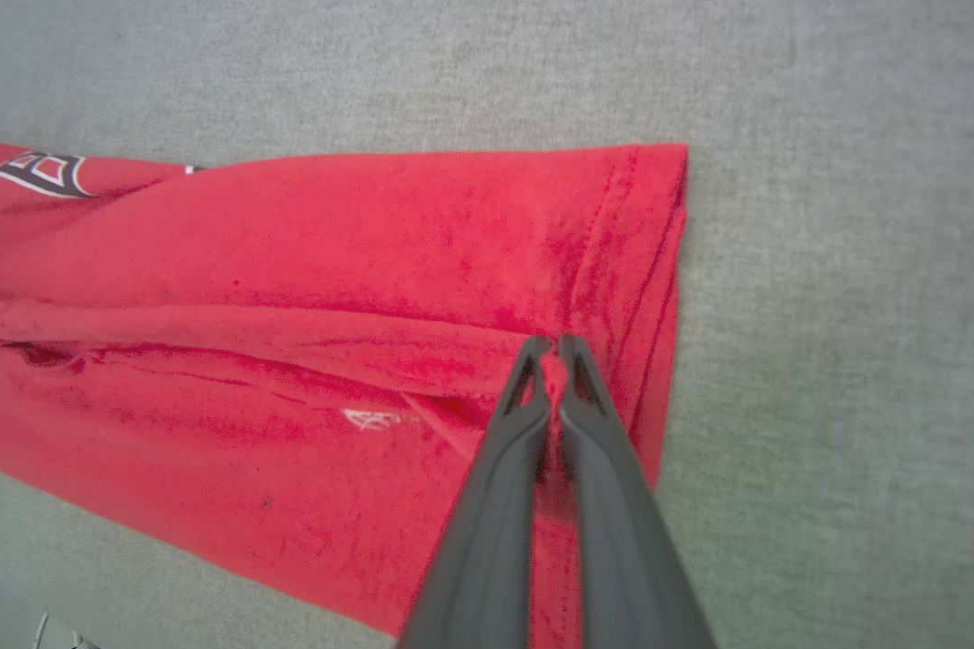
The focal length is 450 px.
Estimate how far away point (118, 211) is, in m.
0.16
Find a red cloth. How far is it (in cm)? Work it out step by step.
Position in the image: (253, 321)
Edges: (323, 606), (326, 155)
Size in the image = √((326 − 323)² + (606 − 155)²) = 451 px
True size ≈ 14.3 cm
Distance from the camera = focal length × true size / size in the image = 450 × 14.3 / 451 = 14.3 cm
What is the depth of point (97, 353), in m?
0.17
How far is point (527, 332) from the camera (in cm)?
12.1
